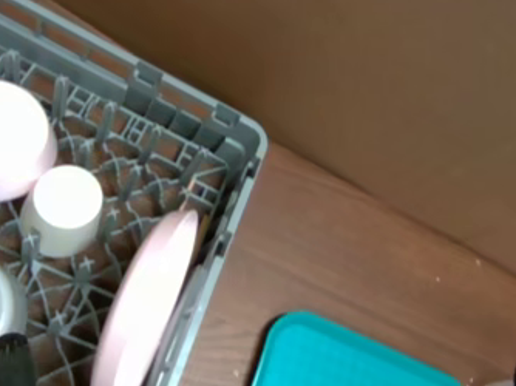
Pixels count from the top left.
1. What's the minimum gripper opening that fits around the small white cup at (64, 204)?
approximately 0.063 m
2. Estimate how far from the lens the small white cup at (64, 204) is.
approximately 0.431 m
